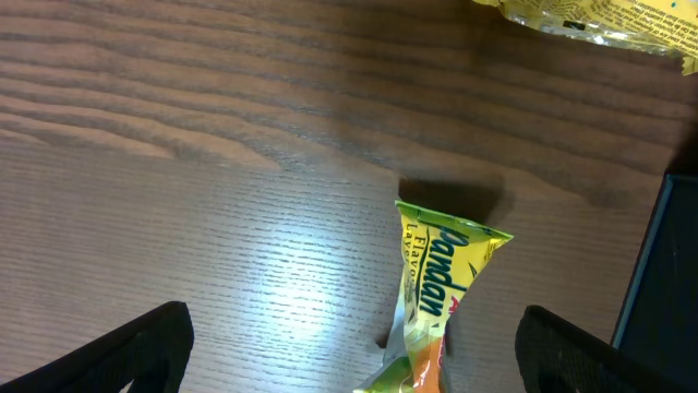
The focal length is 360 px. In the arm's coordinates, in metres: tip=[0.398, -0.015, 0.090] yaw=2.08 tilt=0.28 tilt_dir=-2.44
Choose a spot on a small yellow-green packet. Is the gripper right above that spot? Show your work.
Small yellow-green packet: at (449, 245)
Going straight down, the gripper lands at: (359, 225)
Offset right in the picture ≈ 0.042 m
Offset up in the picture ≈ -0.001 m
Picture right, in the arm's axes = (cos(yaw), sin(yaw)) = (cos(2.08), sin(2.08)) = (-0.487, 0.873)
Picture up, in the arm's axes = (-sin(yaw), cos(yaw)) = (-0.873, -0.487)
Move = offset right * picture right + offset up * picture up = 0.042 * (-0.487, 0.873) + (-0.001) * (-0.873, -0.487) = (-0.020, 0.037) m
Goal = tip + move = (0.398, -0.015) + (-0.020, 0.037) = (0.378, 0.022) m
Distance to move = sqrt((-0.020)^2 + 0.037^2) = 0.042 m
Lined up (within 0.02 m)? 0.042 >= 0.02, so no
